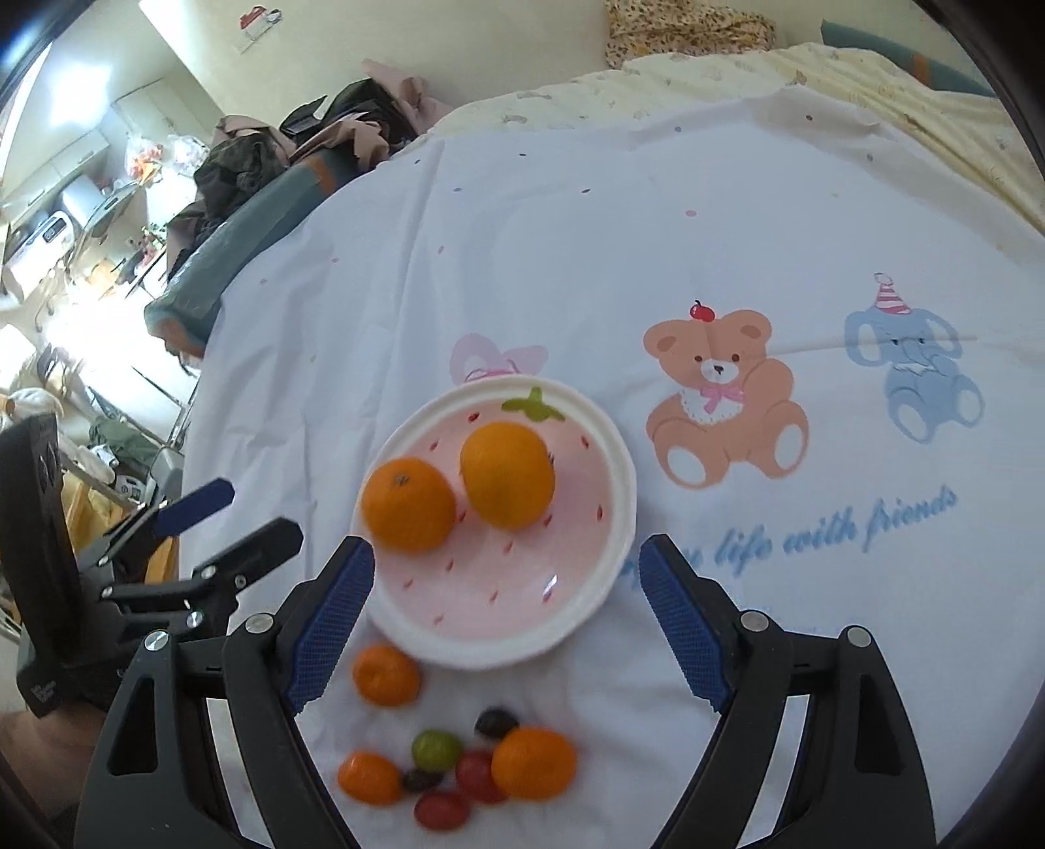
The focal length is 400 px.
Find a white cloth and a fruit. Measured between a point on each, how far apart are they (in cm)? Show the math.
White cloth: at (567, 243), depth ≈ 35.6 cm
Fruit: at (408, 505), depth ≈ 24.1 cm
Gap in the image plane ≈ 25.8 cm
Depth gap = 35.6 - 24.1 = 11.5 cm
Total distance = √(gap in the image plane² + depth gap²) = √(25.8² + 11.5²) = 28.2 cm
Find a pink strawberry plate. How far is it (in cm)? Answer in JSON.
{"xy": [488, 599], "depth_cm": 23.9}
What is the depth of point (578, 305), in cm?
31.3
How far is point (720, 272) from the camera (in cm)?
27.1
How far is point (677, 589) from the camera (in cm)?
8.6
